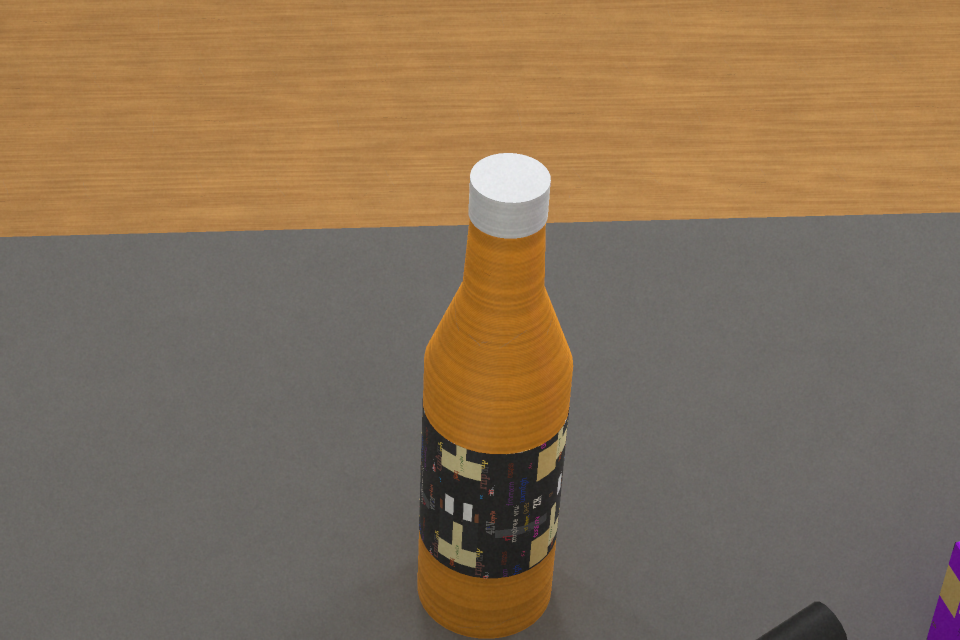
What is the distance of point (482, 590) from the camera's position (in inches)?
33.85

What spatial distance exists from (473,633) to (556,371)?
5.81 inches

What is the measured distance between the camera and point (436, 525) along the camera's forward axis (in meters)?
0.848

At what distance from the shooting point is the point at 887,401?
100.3 cm

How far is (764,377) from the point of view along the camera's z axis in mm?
1013

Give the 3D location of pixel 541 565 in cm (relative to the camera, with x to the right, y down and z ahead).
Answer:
(2.6, 10.5, 86.5)

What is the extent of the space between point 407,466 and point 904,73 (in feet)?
4.826

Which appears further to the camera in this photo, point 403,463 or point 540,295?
point 403,463

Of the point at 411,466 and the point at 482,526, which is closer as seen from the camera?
the point at 482,526

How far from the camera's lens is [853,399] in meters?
1.003

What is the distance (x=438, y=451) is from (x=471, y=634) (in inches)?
4.12

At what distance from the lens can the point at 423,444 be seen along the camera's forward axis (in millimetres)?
833

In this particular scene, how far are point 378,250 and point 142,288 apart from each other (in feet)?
0.413

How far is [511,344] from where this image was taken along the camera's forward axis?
0.778 m

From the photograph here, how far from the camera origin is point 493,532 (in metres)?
0.835

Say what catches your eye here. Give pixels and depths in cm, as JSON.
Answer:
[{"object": "bottle", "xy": [495, 417], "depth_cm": 79.1}]

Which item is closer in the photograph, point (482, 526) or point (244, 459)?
point (482, 526)

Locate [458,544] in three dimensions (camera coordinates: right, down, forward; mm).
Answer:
(-9, 94, 845)
